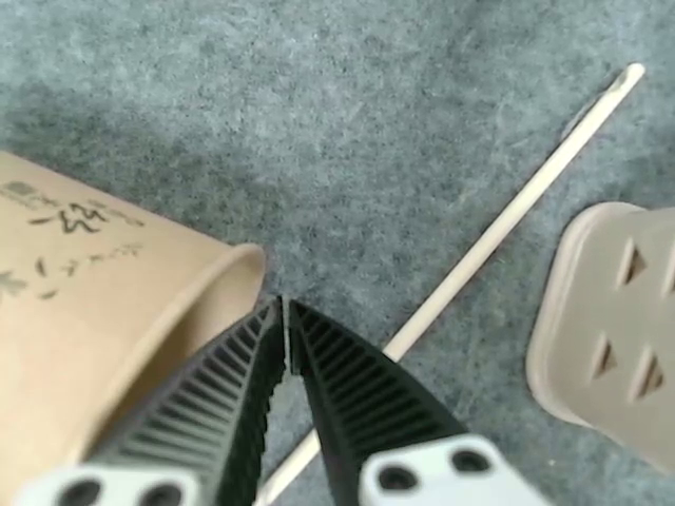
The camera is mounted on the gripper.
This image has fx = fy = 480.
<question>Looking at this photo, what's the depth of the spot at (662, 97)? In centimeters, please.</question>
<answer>16.2</answer>
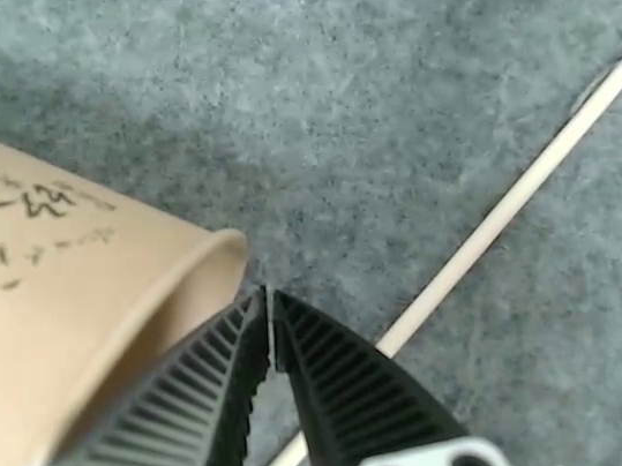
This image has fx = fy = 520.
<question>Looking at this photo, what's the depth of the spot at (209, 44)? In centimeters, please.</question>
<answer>14.8</answer>
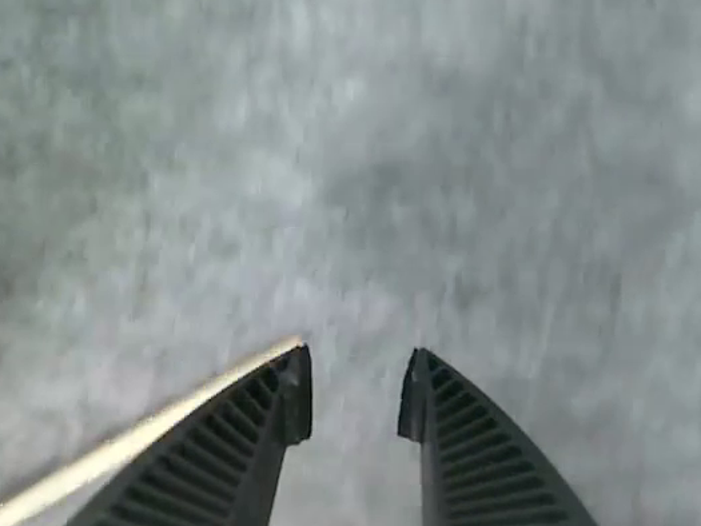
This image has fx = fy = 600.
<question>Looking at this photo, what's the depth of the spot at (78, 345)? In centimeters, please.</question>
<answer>16.0</answer>
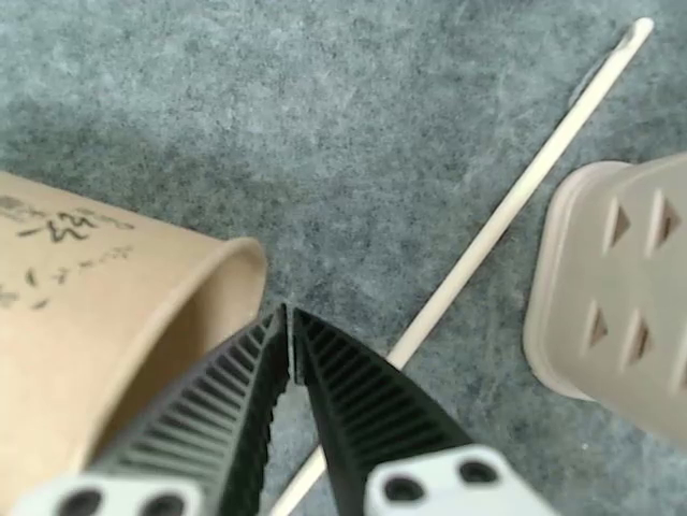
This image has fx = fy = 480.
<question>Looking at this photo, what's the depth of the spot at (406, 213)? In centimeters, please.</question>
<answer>15.1</answer>
